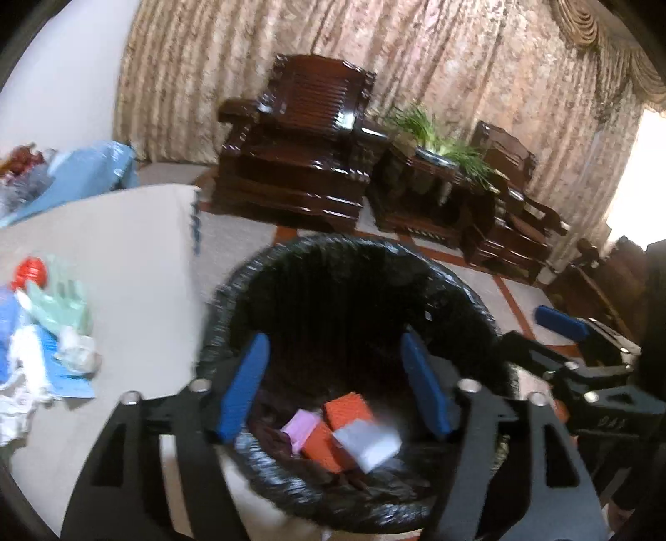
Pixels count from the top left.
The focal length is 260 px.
[request] Pick the farther one: the surface at (148, 256) or the surface at (238, 204). Tell me briefly.
[reply] It would be the surface at (238, 204).
[request] Note to self: check how much farther the surface at (430, 244) is from the camera than the surface at (245, 218). Tell me briefly.
[reply] Roughly 0.32 metres farther from the camera.
[request] From this vantage point, how far off is the surface at (231, 151)? Tell me briefly.
[reply] 1.06 metres from the camera.
[request] Estimate the camera's range to the surface at (540, 277). Tell me briefly.
[reply] About 1.78 metres from the camera.
[request] Could you estimate how far the surface at (458, 219) is from the camera? Tell me briefly.
[reply] Looks like 1.64 metres.
